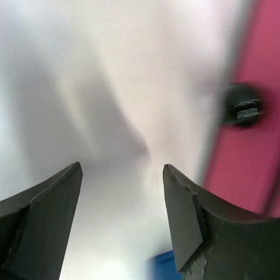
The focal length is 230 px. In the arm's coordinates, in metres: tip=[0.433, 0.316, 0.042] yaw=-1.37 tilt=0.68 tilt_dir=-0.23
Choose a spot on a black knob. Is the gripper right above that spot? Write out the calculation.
Black knob: at (241, 105)
Spot straight below the gripper: (115, 160)
Error right in the picture ≈ 0.073 m
Error up in the picture ≈ 0.041 m
Picture right, in the arm's axes = (cos(yaw), sin(yaw)) = (cos(-1.37), sin(-1.37)) = (0.199, -0.980)
Picture up, in the arm's axes = (-sin(yaw), cos(yaw)) = (0.980, 0.199)
Move = error right · picture right + error up · picture up = 0.073 · (0.199, -0.980) + 0.041 · (0.980, 0.199) = (0.055, -0.063) m
Target = tip + move = (0.433, 0.316) + (0.055, -0.063) = (0.488, 0.253) m
Distance to move = √(0.055² + (-0.063)²) = 0.084 m
Lined up (within 0.02 m)? 0.084 ≥ 0.02, so no
